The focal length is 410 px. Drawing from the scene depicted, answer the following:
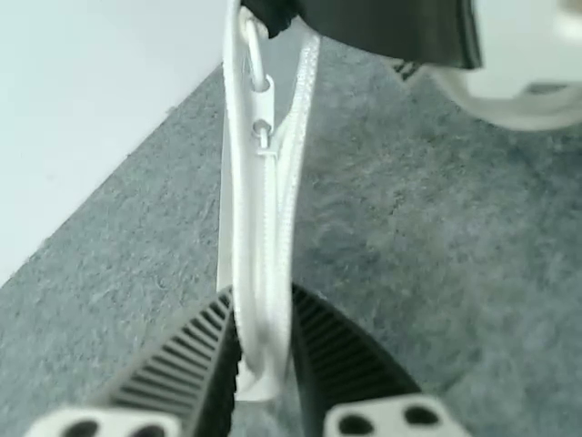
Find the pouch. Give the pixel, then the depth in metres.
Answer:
(264, 227), 0.114 metres

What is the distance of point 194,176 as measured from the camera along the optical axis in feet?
1.122

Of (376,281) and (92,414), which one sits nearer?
(92,414)

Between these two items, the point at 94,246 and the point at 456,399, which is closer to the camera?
the point at 456,399

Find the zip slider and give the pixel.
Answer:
(262,128)

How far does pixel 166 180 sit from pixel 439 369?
0.257 m

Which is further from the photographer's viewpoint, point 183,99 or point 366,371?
point 183,99

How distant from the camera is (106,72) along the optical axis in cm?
39.5

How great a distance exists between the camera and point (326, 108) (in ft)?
1.016

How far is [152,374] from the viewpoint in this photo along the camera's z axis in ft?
0.281

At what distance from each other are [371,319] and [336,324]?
14.2cm

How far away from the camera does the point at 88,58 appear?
14.94 inches

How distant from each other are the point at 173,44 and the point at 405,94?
255mm

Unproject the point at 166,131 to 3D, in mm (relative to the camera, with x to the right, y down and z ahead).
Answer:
(-114, -83, 379)

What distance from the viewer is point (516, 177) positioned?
23.6 centimetres

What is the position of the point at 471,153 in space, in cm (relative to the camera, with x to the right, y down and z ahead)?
(11.1, -4.1, 25.2)

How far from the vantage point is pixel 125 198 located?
1.207 ft

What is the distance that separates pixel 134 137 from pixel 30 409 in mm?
257

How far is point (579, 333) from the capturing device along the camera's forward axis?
19.7 centimetres
